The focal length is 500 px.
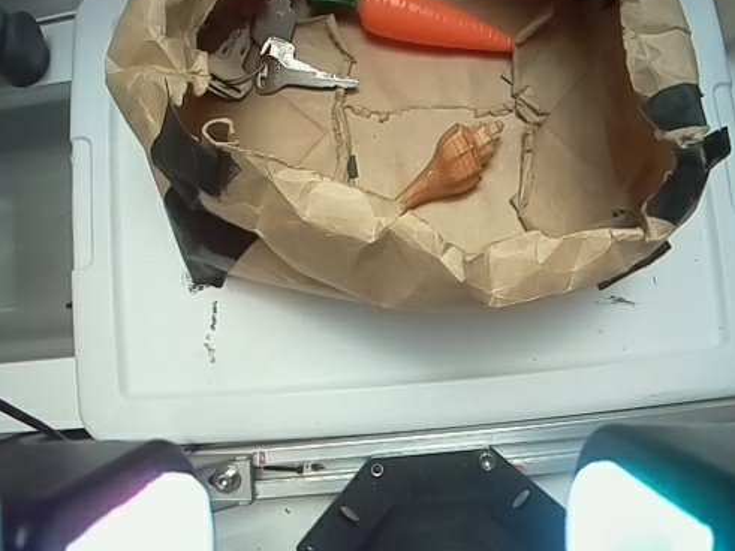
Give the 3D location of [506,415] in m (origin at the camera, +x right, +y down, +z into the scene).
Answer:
(0.079, 0.079, 0.275)

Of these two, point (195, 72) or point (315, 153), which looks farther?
point (315, 153)

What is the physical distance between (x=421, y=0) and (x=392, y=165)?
0.318ft

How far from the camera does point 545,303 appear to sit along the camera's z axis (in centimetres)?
28.3

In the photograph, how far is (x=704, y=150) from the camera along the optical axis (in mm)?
188

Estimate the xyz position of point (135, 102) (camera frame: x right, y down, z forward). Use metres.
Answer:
(-0.095, -0.071, 0.200)

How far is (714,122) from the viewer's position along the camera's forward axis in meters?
0.293

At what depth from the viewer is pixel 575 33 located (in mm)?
299

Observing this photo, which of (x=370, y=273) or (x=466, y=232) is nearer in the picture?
(x=370, y=273)

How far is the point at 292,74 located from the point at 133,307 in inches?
6.64

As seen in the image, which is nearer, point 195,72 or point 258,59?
point 195,72

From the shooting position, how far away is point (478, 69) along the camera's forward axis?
11.92 inches

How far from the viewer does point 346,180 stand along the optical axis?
0.297 m

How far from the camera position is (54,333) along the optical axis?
0.959 ft

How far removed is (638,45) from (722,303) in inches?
6.67

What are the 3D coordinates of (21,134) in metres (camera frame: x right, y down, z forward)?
(-0.223, -0.092, 0.309)

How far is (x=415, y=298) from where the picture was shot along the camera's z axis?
0.683ft

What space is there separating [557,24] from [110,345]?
332mm

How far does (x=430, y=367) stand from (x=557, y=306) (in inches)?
3.22

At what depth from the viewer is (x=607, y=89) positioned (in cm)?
29.3
